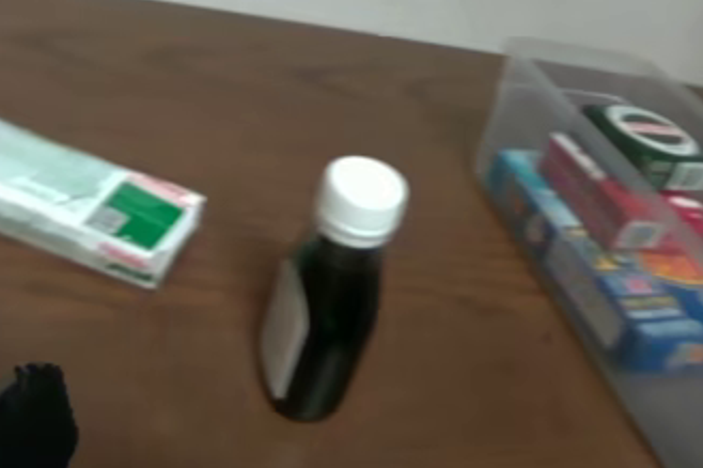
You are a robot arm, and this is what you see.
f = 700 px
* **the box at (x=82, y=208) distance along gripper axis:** 7.9 inches
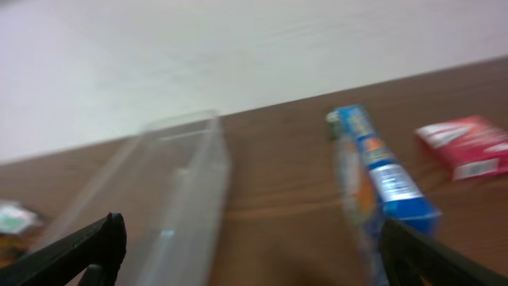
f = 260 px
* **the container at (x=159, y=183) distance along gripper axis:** 11.1 inches
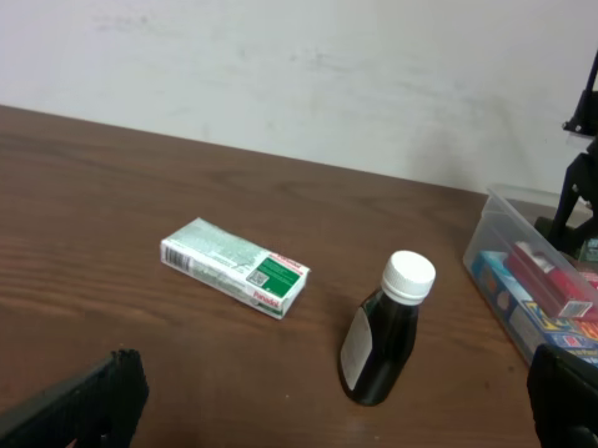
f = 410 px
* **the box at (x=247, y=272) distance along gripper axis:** 8.3 inches
